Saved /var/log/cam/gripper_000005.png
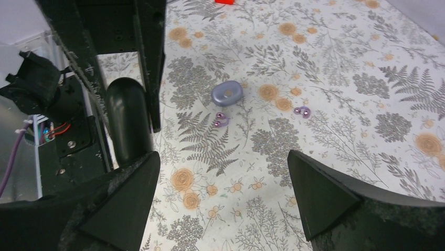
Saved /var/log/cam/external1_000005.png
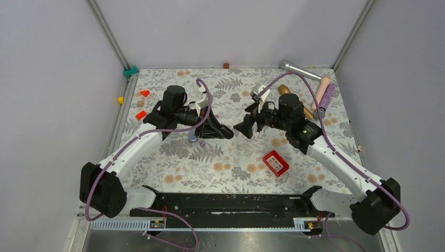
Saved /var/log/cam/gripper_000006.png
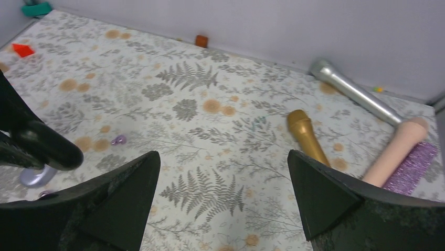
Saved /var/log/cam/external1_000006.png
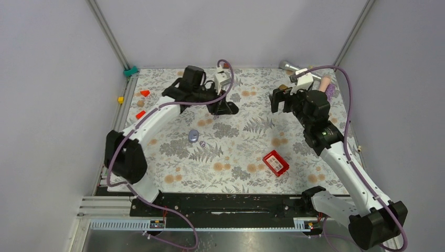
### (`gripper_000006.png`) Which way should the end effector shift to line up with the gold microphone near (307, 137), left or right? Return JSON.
{"result": "right"}

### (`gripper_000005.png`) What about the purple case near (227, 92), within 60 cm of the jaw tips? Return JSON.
{"result": true}

